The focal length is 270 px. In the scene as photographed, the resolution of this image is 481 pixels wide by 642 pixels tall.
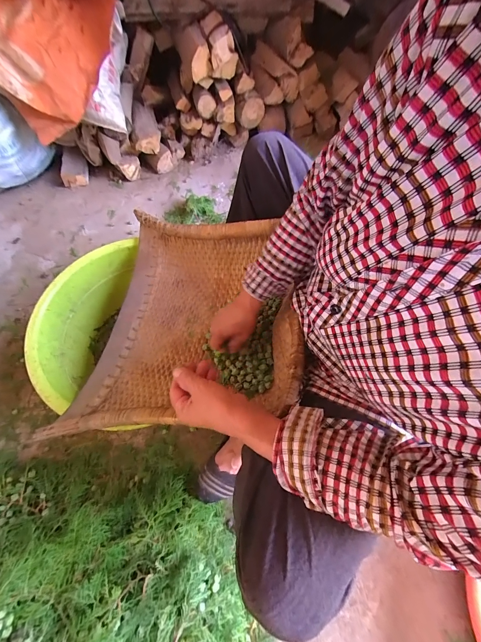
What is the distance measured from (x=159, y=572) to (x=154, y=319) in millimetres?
483

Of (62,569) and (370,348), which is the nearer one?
(370,348)

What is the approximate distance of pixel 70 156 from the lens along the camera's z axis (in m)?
1.037

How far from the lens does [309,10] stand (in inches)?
42.21

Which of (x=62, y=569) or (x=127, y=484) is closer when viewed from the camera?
(x=62, y=569)

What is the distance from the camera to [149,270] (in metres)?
0.659

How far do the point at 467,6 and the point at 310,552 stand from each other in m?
0.417

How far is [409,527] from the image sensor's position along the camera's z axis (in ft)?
0.738

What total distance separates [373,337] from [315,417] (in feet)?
0.412

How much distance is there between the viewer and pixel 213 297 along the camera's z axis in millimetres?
616

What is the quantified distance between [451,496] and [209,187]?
111.2 centimetres

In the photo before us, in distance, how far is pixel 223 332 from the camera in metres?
0.448

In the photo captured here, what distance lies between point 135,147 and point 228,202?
1.303ft

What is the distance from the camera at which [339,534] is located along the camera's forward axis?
0.278 m

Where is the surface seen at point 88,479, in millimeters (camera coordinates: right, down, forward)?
(-347, 362, 621)

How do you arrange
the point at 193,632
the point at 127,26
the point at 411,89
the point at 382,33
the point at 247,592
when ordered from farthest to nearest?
the point at 382,33, the point at 127,26, the point at 193,632, the point at 247,592, the point at 411,89

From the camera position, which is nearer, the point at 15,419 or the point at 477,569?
the point at 477,569

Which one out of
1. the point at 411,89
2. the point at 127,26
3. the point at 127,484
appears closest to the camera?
the point at 411,89

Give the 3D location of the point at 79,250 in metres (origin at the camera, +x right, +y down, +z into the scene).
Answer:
(-0.560, -0.246, 0.942)

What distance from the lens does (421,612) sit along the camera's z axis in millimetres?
501

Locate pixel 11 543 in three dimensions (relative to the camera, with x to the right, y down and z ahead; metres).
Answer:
(-0.427, 0.415, 0.506)

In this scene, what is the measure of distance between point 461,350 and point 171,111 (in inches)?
50.58

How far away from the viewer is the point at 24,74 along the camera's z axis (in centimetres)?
77.4
